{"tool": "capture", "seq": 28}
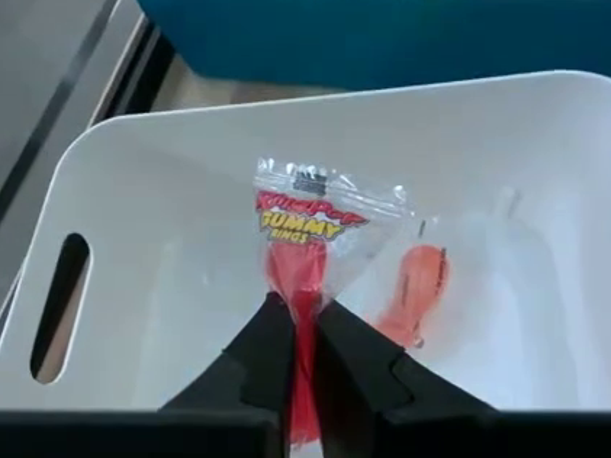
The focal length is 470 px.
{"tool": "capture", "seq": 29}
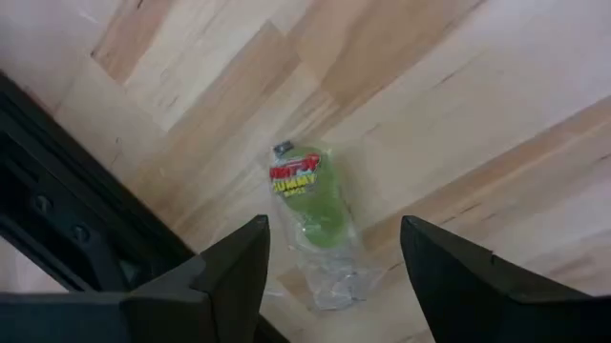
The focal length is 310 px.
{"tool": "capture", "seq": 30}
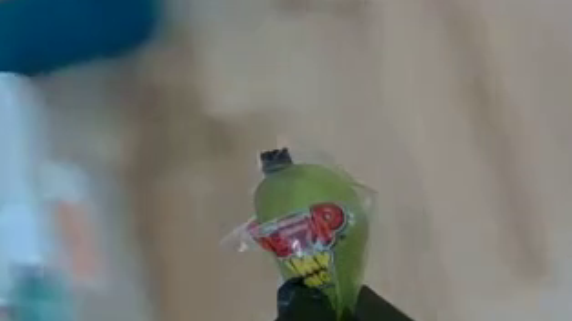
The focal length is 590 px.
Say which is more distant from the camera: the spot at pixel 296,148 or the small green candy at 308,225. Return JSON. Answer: {"value": "spot at pixel 296,148"}
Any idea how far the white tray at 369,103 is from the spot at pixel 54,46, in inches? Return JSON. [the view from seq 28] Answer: {"value_in": 79.3}
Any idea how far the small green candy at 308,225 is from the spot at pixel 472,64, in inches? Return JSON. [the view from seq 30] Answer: {"value_in": 7.2}
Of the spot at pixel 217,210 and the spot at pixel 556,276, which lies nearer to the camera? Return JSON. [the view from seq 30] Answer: {"value": "spot at pixel 556,276"}
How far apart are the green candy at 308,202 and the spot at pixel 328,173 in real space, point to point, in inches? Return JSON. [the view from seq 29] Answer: {"value_in": 0.6}
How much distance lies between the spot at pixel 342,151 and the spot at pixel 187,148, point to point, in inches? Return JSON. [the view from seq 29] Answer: {"value_in": 2.8}
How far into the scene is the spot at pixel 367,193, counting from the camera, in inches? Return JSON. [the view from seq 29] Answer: {"value_in": 5.1}
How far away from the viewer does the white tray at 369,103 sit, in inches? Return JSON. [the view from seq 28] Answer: {"value_in": 6.3}
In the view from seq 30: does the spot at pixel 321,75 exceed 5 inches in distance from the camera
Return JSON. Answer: {"value": true}
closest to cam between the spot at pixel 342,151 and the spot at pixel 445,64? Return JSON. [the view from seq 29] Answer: {"value": "spot at pixel 445,64"}
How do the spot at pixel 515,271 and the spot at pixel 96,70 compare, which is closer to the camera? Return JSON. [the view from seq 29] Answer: {"value": "spot at pixel 515,271"}
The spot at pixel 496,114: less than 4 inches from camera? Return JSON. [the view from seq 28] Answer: {"value": false}
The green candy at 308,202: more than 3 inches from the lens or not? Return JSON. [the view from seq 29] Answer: {"value": true}
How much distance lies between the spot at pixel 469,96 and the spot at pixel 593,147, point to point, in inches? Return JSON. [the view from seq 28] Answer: {"value_in": 1.6}
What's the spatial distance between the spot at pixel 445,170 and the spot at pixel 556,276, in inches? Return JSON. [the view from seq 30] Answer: {"value_in": 2.4}
